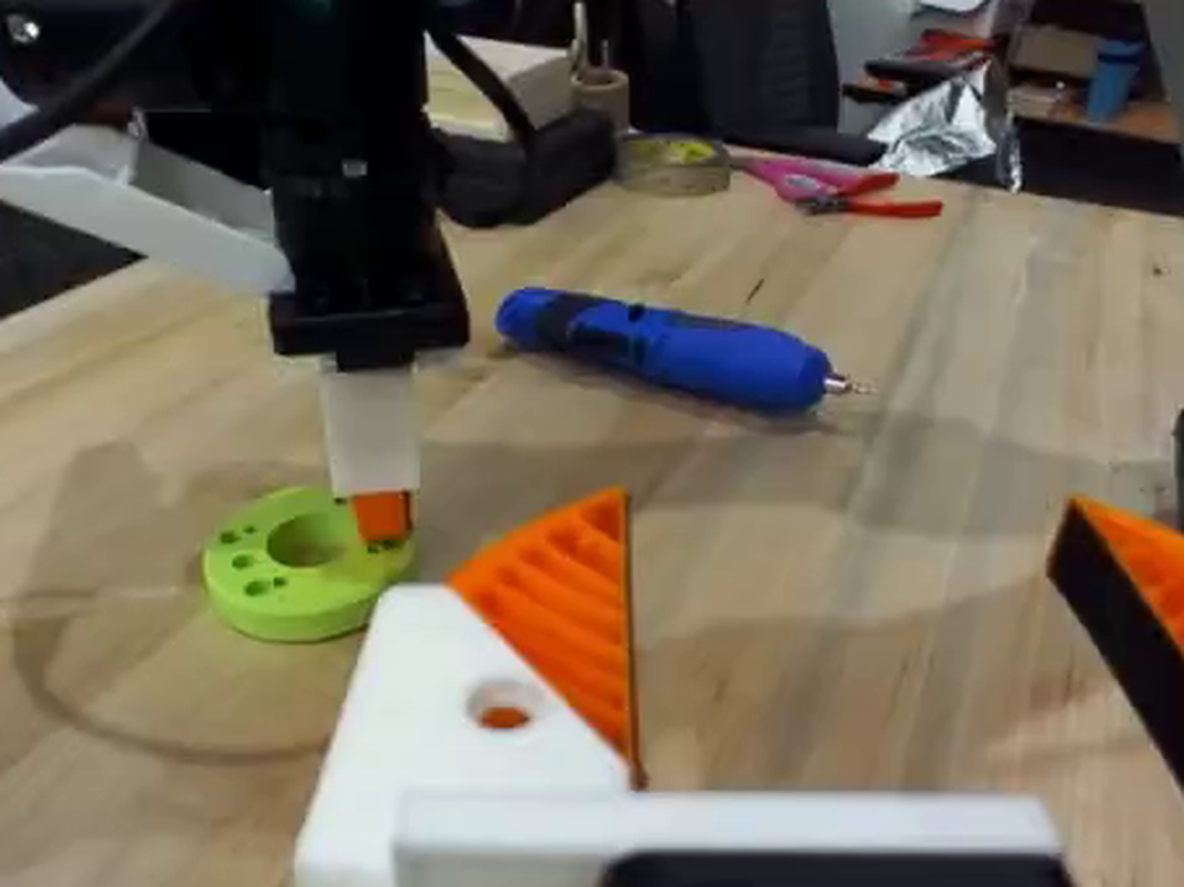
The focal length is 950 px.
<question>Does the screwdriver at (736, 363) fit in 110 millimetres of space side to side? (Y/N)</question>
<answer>Y</answer>
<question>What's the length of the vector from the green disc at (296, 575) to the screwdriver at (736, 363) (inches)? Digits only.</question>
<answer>10.3</answer>
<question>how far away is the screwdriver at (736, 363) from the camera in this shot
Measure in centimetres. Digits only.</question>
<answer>52.7</answer>
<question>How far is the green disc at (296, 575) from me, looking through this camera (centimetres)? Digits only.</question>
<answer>39.0</answer>
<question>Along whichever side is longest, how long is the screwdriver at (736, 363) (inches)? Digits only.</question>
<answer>9.1</answer>
